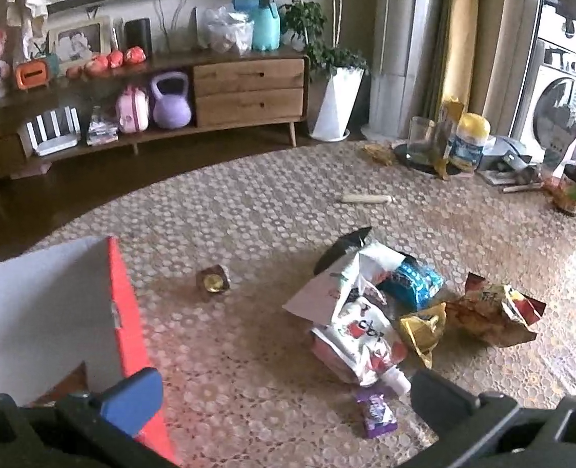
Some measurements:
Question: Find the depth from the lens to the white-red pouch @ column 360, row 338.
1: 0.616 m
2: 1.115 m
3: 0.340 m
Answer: 3

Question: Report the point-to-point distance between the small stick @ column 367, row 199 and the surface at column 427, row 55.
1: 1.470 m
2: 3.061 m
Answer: 1

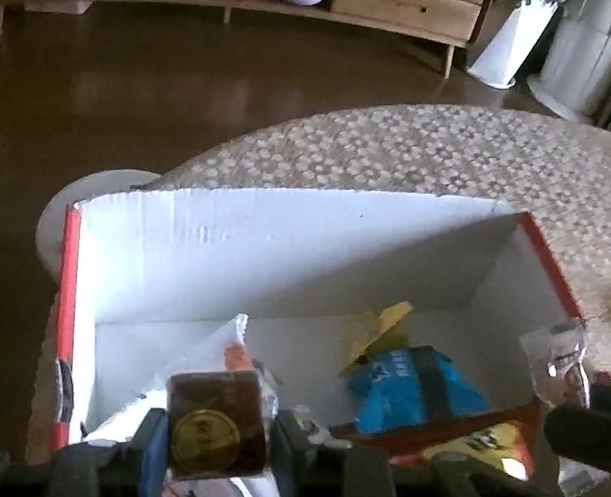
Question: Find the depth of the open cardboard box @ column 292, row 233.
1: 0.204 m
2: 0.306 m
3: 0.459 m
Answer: 2

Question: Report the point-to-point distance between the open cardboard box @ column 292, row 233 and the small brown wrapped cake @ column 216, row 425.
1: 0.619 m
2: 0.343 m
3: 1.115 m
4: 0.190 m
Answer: 4

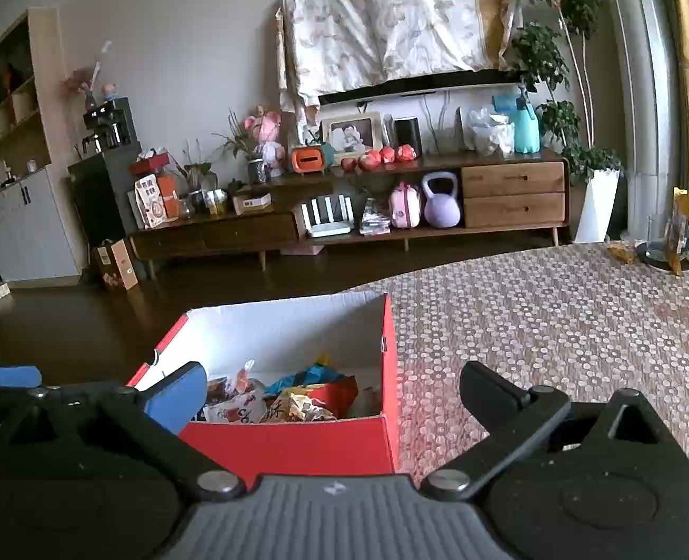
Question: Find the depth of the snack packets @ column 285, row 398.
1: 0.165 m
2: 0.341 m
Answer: 2

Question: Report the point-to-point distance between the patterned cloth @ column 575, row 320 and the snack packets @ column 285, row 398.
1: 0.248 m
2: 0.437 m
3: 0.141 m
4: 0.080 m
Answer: 2

